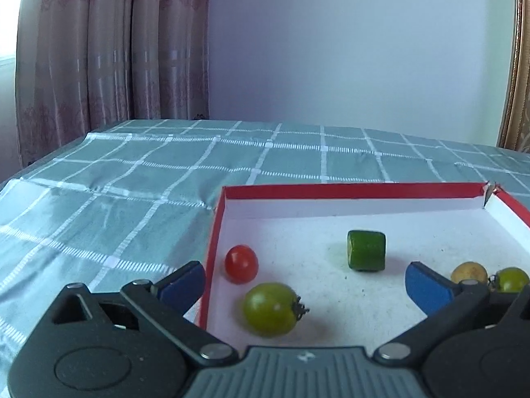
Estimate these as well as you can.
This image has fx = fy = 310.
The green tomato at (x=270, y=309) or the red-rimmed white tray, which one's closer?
the green tomato
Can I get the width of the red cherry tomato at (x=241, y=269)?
about 0.026 m
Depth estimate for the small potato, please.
about 0.206 m
